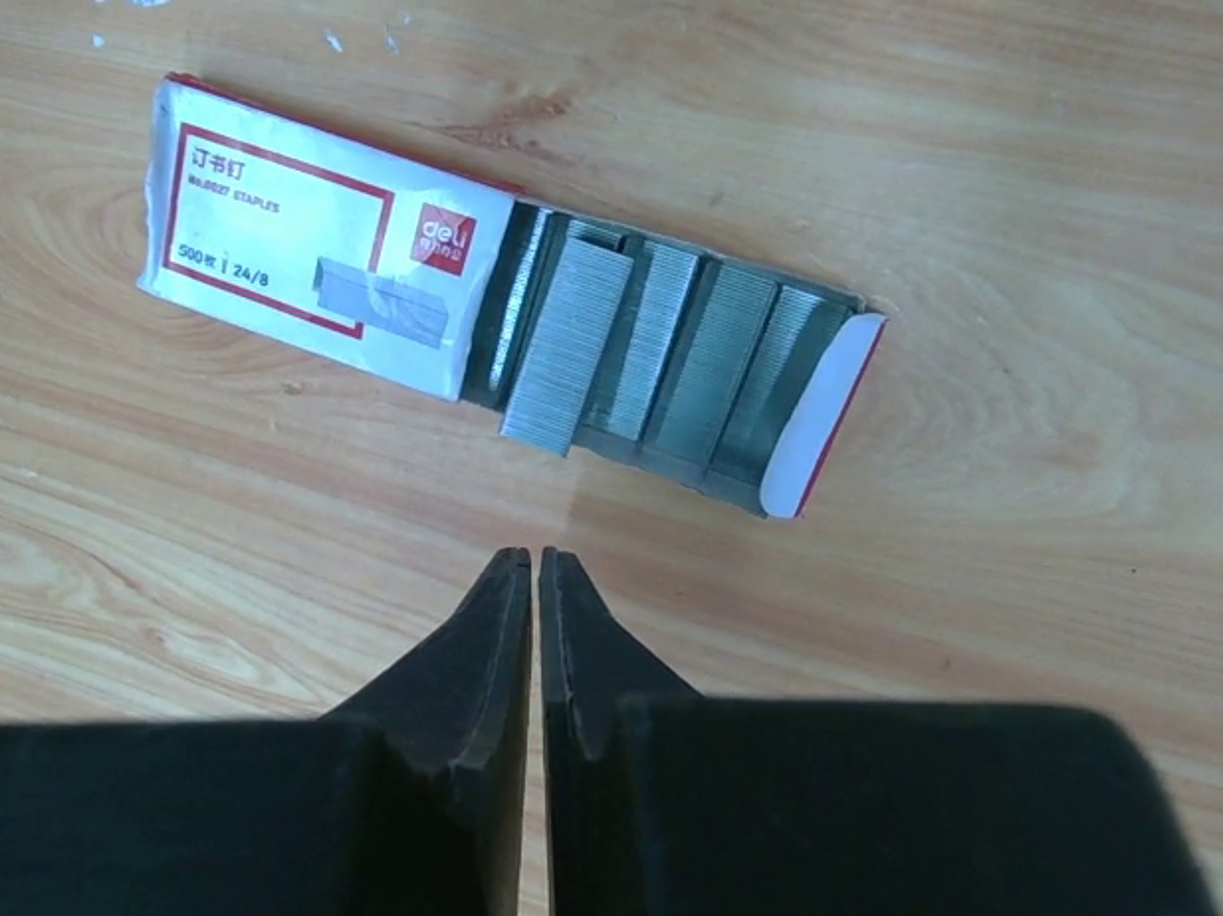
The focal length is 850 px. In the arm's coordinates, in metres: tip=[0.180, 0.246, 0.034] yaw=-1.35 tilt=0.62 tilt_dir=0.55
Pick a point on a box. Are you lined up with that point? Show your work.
Box: at (651, 351)
Spot straight below the gripper: (534, 526)
Offset right in the picture ≈ 0.024 m
Offset up in the picture ≈ 0.037 m
Picture right, in the arm's axes = (cos(yaw), sin(yaw)) = (cos(-1.35), sin(-1.35)) = (0.219, -0.976)
Picture up, in the arm's axes = (-sin(yaw), cos(yaw)) = (0.976, 0.219)
Move = offset right * picture right + offset up * picture up = 0.024 * (0.219, -0.976) + 0.037 * (0.976, 0.219) = (0.041, -0.015) m
New position = tip + move = (0.180, 0.246) + (0.041, -0.015) = (0.221, 0.231) m
Length of the move = sqrt(0.041^2 + (-0.015)^2) = 0.044 m
Lined up (within 0.02 m)? 0.044 >= 0.02, so no
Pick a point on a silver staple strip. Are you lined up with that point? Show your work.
Silver staple strip: at (593, 272)
Spot straight below the gripper: (534, 526)
Offset right in the picture ≈ 0.013 m
Offset up in the picture ≈ 0.050 m
Picture right, in the arm's axes = (cos(yaw), sin(yaw)) = (cos(-1.35), sin(-1.35)) = (0.219, -0.976)
Picture up, in the arm's axes = (-sin(yaw), cos(yaw)) = (0.976, 0.219)
Move = offset right * picture right + offset up * picture up = 0.013 * (0.219, -0.976) + 0.050 * (0.976, 0.219) = (0.052, -0.002) m
New position = tip + move = (0.180, 0.246) + (0.052, -0.002) = (0.232, 0.244) m
Length of the move = sqrt(0.052^2 + (-0.002)^2) = 0.052 m
Lined up (within 0.02 m)? 0.052 >= 0.02, so no
